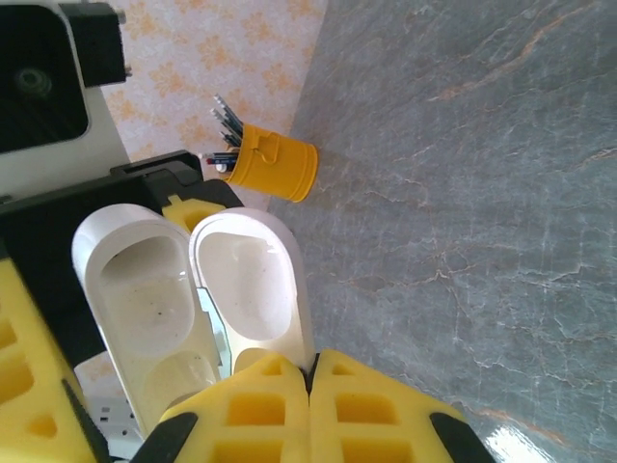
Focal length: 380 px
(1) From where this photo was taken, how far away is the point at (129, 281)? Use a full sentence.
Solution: The point at (129, 281) appears at a camera distance of 88 mm.
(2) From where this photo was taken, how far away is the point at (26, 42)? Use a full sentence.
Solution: The point at (26, 42) appears at a camera distance of 94 mm.
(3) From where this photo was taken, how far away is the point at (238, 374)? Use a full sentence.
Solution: The point at (238, 374) appears at a camera distance of 76 mm.
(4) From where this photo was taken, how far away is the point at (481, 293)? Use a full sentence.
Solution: The point at (481, 293) appears at a camera distance of 266 mm.
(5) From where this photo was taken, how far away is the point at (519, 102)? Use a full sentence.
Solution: The point at (519, 102) appears at a camera distance of 271 mm.
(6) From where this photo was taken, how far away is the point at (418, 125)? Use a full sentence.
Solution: The point at (418, 125) appears at a camera distance of 366 mm.
